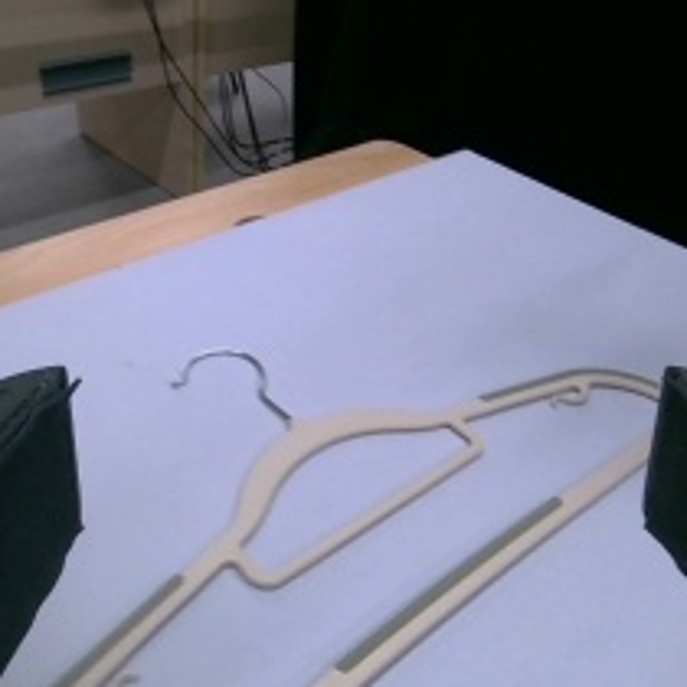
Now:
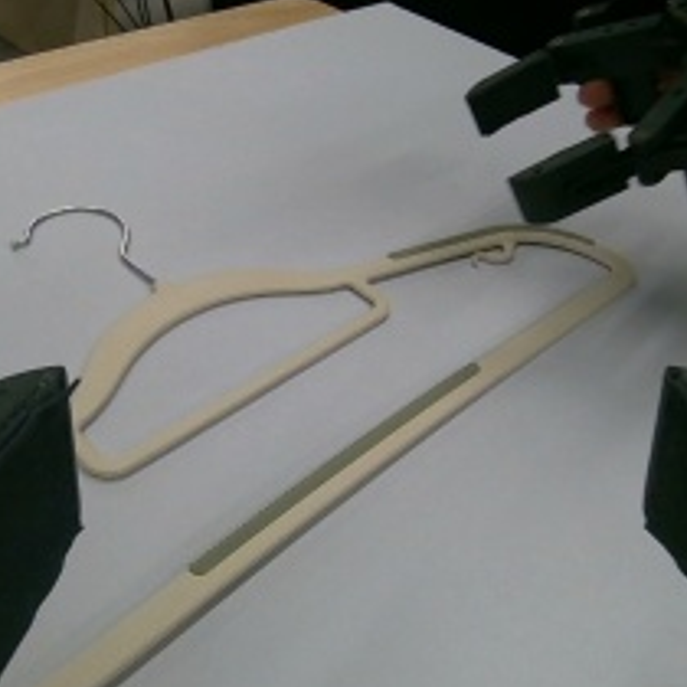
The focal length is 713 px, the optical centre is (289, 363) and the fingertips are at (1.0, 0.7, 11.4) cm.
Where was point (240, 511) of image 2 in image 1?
[372, 620]
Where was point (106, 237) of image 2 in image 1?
[248, 378]
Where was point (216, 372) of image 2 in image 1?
[345, 500]
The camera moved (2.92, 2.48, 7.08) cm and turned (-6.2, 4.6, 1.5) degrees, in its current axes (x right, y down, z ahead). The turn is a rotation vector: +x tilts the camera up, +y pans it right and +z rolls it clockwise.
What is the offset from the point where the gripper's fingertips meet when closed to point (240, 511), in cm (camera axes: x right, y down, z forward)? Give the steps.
Same point in image 1: (372, 620)
Lens distortion: small
Without the rotation = (372, 620) rotated by (6.2, -4.6, -1.5) degrees = (318, 533)
Parallax in x = 318 − 240 = 78 px
Pixels from centre = 318 − 289 = 29 px
Depth = (focal length × move right − pixels from centre × move ahead) / parallax = (713 × 2.92 − 29 × 7.08) / 78 = (2081.96 − 205.32) / 78 = 1876.64 / 78 = 24.1 cm
Right of the camera = (x − centre x) × depth / focal length = (240 − 289) × 24.1 / 713 = -1.7 cm
Down from the camera = (y − centre y) × depth / focal length = (511 − 363) × 24.1 / 713 = 5.0 cm
From the fingertips = (right, down, depth) − fingertips = (-1.7, 5.0, 24.1) − (1.0, 0.7, 11.4) = (-2.7, 4.3, 12.7) cm
Between the fingers? no
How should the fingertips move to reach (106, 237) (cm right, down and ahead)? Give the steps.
Same point in image 1: (248, 378)
Lens distortion: small
Without the rotation = (248, 378) rotated by (6.2, -4.6, -1.5) degrees = (189, 302)
Parallax in x = 189 − 106 = 83 px
Pixels from centre = 189 − 289 = -100 px
Depth = (focal length × move right − pixels from centre × move ahead) / parallax = (713 × 2.92 − (-100) × 7.08) / 83 = (2081.96 − (-708)) / 83 = 2789.96 / 83 = 33.6 cm
Right of the camera = (x − centre x) × depth / focal length = (106 − 289) × 33.6 / 713 = -8.6 cm
Down from the camera = (y − centre y) × depth / focal length = (237 − 363) × 33.6 / 713 = -5.9 cm
From the fingertips = (right, down, depth) − fingertips = (-8.6, -5.9, 33.6) − (1.0, 0.7, 11.4) = (-9.6, -6.6, 22.2) cm
Between the fingers? no
